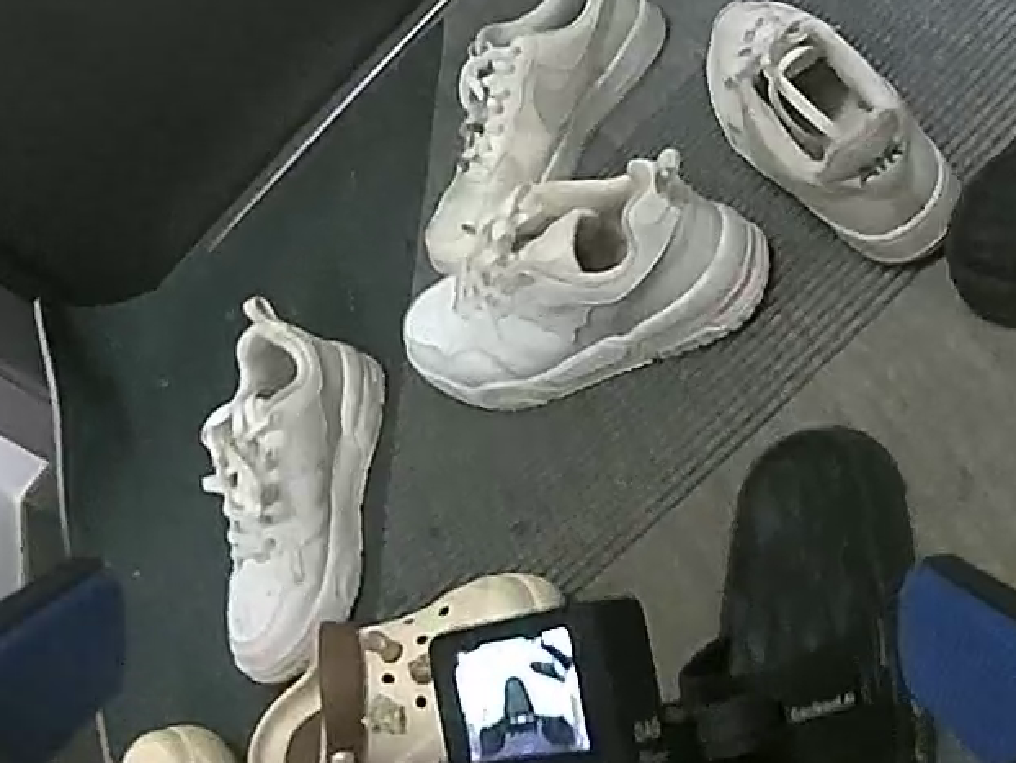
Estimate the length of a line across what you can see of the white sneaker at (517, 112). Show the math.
True size: about 10.9 cm
Opposite edges: (461, 70), (576, 156)
Size in pixels = sqrt((576 - 461)^2 + (156 - 70)^2) = 144 px
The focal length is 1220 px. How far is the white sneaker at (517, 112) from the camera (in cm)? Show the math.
Distance from the camera = focal length * true size / size in pixels = 1220 * 10.9 / 144 = 92.3 cm
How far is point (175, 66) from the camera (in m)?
1.190
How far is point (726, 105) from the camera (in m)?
0.790
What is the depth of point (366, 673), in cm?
67.8
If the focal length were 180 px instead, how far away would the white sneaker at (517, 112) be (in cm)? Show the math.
Distance from the camera = focal length * true size / size in pixels = 180 * 10.9 / 144 = 13.6 cm
